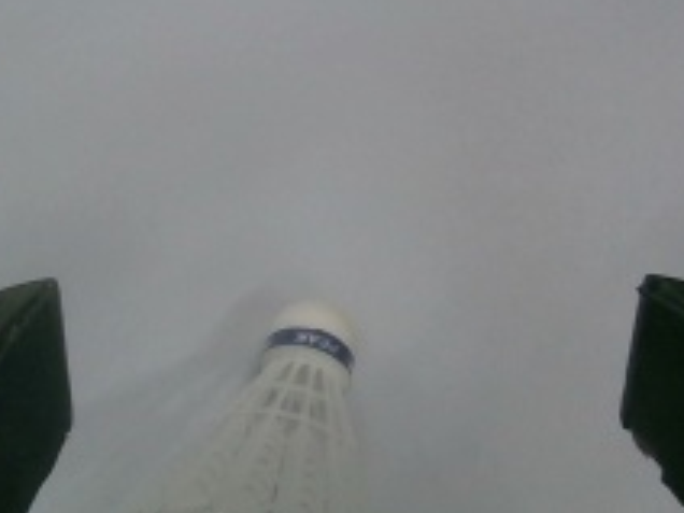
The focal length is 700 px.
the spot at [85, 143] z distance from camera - 211 mm
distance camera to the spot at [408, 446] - 218 mm
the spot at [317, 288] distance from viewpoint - 225 mm
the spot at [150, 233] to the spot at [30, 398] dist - 132 mm
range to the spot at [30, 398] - 81 mm
